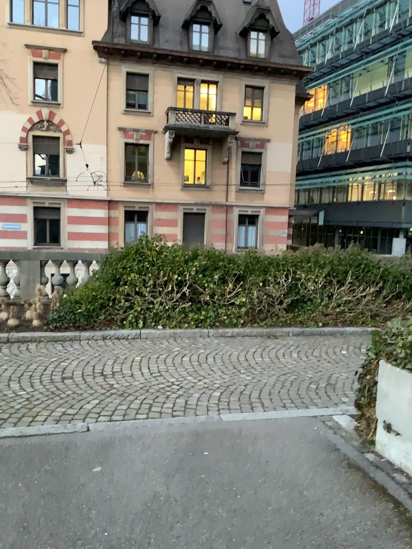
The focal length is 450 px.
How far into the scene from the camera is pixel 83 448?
3.15m

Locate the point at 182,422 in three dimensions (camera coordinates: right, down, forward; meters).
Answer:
(-0.18, 1.24, 3.65)

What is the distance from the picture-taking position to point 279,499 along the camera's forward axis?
8.60 ft

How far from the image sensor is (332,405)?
14.4 ft

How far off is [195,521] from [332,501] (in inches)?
34.2

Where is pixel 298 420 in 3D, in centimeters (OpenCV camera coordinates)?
(76, 124, 371)

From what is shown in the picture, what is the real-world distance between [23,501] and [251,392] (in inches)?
99.9

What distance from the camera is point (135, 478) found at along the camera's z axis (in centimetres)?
280

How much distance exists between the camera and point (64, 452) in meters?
3.09

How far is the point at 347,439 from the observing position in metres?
3.37

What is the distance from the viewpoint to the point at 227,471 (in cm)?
293

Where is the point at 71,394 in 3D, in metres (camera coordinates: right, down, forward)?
(-1.28, 1.20, 4.33)

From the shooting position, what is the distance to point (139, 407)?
4078 millimetres

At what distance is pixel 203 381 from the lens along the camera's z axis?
468cm
